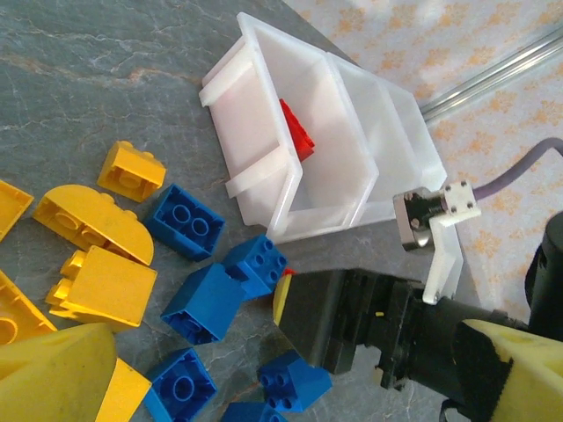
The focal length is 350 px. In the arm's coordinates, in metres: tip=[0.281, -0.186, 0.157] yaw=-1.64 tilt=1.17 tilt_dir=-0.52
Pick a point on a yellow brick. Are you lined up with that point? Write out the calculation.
Yellow brick: at (132, 173)
Spot straight below the gripper: (89, 375)
Offset right in the image: about -0.014 m (measured parallel to the ground, though from here the point appears right of the landing spot)
Offset up in the image: about 0.109 m
Image right, in the arm's axes = (cos(yaw), sin(yaw)) = (cos(-1.64), sin(-1.64)) = (-0.069, -0.998)
Image up, in the arm's axes = (-sin(yaw), cos(yaw)) = (0.998, -0.069)
Move = offset right * image right + offset up * image up = -0.014 * (-0.069, -0.998) + 0.109 * (0.998, -0.069) = (0.110, 0.006) m
Target = tip + move = (0.281, -0.186) + (0.110, 0.006) = (0.391, -0.180) m
Distance to move = sqrt(0.110^2 + 0.006^2) = 0.110 m
Lined up (within 0.02 m)? 0.110 >= 0.02, so no
